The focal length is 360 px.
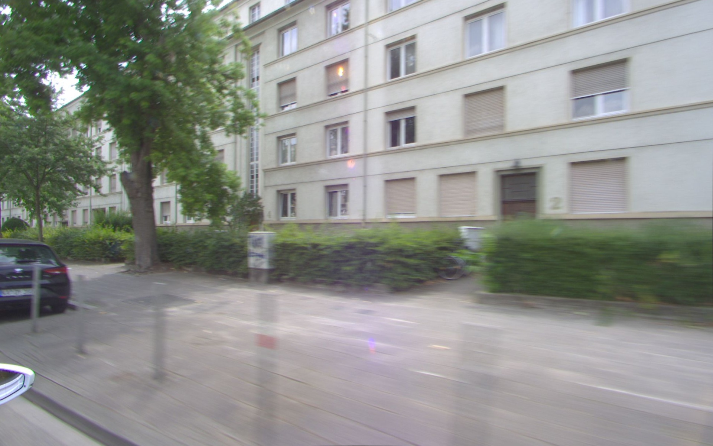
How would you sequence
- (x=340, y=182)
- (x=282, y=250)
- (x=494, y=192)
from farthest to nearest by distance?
(x=340, y=182)
(x=494, y=192)
(x=282, y=250)

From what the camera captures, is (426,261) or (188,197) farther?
(188,197)

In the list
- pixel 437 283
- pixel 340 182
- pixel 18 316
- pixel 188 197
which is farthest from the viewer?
pixel 340 182

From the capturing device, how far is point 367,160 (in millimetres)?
17307

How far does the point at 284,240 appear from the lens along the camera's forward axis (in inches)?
381

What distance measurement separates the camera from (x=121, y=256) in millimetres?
18136

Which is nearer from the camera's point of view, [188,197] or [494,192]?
[188,197]

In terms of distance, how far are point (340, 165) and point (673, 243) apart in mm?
14337

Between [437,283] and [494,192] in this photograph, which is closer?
[437,283]

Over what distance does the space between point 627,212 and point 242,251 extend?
12.1m

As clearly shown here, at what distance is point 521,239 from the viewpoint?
6.56 metres

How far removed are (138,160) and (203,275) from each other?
16.2ft

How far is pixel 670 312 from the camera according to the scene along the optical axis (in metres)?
5.53

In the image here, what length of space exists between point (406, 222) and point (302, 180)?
6.83 meters

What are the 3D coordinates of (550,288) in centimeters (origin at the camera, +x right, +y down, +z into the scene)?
(338, 99, 639)

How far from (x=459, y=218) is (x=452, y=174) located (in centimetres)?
347

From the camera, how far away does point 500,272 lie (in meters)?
6.76

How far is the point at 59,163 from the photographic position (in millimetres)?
19388

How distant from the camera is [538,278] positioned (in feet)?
21.1

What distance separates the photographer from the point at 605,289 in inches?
232

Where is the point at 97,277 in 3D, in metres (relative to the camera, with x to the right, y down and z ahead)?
(-8.33, 1.46, 11.69)

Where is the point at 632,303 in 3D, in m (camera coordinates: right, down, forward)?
(4.34, 1.12, 5.75)

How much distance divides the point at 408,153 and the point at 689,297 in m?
11.7
